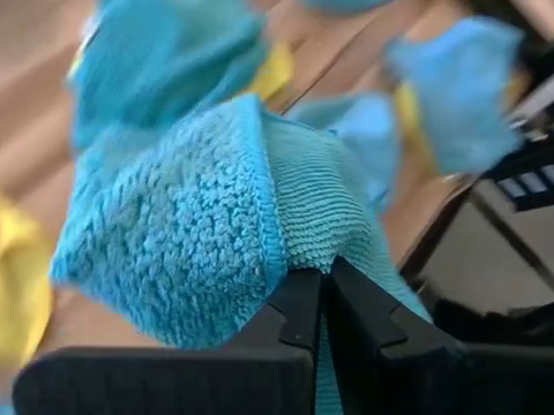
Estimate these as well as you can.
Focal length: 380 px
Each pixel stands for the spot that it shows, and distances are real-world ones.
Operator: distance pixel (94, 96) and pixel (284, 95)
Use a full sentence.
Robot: The straight-line distance between pixel (94, 96) and pixel (284, 95) is 7.8in.
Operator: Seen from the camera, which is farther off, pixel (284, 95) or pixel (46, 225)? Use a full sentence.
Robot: Of pixel (284, 95) and pixel (46, 225), the one sitting further away is pixel (284, 95).
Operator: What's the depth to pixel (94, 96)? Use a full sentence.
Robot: The z-distance from the camera to pixel (94, 96) is 12.4in.
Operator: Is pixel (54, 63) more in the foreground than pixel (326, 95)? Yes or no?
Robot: yes
